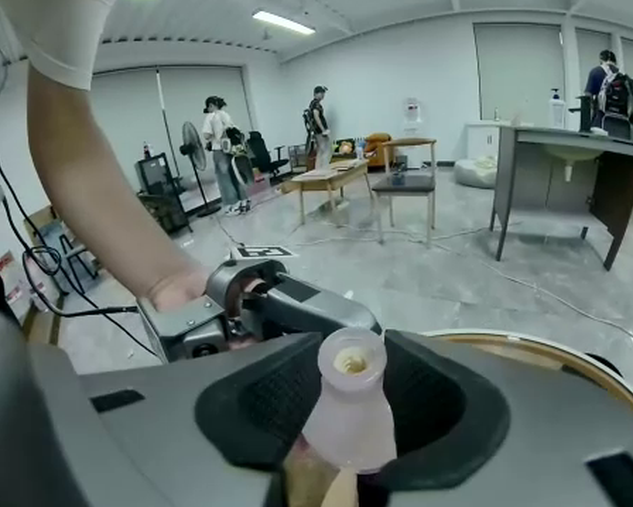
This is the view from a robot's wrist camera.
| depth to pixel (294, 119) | 4.62 m |
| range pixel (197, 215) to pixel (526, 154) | 4.24 m |
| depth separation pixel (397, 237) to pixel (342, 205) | 0.83 m |
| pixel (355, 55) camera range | 3.13 m |
